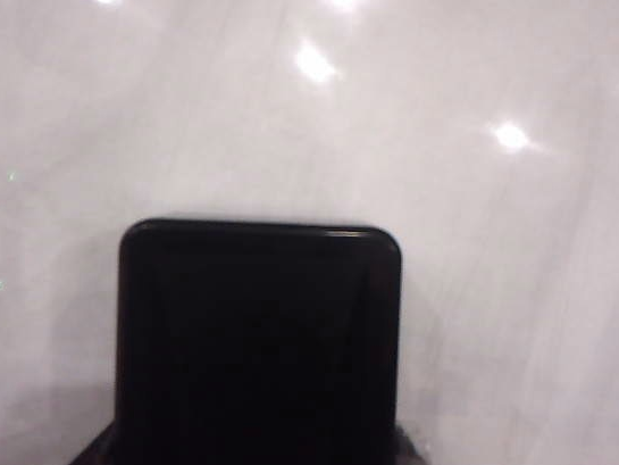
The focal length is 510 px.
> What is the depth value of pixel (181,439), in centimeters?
Close to 9.7 centimeters.
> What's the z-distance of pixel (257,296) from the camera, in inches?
3.9 inches.
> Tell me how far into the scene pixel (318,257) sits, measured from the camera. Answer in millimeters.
It's 101 millimeters away.
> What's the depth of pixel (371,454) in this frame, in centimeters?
Pixel (371,454) sits about 10.2 centimeters away.
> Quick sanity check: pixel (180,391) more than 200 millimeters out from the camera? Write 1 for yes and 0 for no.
0
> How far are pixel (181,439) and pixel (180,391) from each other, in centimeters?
That's roughly 0.9 centimeters.
